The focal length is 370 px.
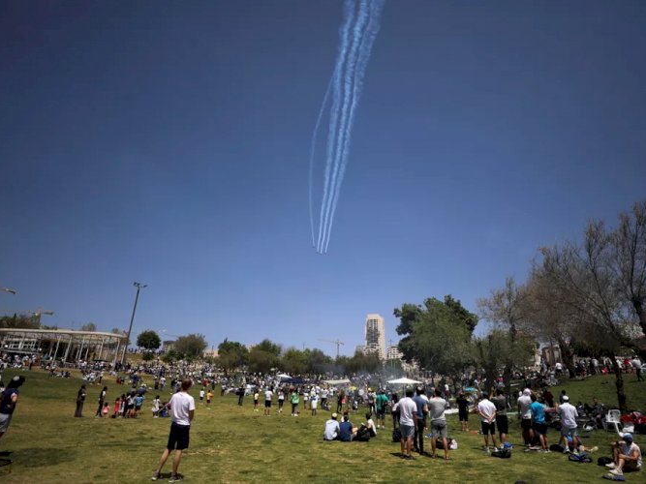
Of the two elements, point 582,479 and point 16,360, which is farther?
point 16,360

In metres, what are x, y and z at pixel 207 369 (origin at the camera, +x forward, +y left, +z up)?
(78.86, 24.30, -26.98)

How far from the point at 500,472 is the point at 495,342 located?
3148 cm

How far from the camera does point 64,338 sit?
80.7m

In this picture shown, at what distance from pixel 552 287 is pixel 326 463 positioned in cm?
1946

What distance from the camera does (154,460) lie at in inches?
401

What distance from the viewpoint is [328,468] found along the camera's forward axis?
976 centimetres

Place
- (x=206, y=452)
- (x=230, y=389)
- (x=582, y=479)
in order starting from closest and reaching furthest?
(x=582, y=479), (x=206, y=452), (x=230, y=389)

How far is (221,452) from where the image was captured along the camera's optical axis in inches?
456

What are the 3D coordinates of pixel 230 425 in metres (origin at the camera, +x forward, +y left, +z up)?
(18.59, 4.63, -9.17)

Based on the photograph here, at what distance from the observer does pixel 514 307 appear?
137 feet

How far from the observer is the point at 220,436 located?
49.2 ft

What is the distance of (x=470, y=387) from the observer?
4117 cm

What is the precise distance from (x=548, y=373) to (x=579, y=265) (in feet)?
92.2

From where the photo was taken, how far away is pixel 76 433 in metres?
14.5

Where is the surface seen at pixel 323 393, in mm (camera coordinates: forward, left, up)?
(32086, -107, -13135)

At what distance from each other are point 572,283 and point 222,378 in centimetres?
5055

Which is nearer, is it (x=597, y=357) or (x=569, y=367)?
(x=569, y=367)

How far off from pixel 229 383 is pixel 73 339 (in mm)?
48697

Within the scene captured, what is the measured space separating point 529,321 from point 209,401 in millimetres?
32649

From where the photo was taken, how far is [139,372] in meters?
56.8

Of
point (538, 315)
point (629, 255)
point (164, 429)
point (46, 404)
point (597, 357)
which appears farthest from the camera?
point (597, 357)

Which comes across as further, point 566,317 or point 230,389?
point 230,389
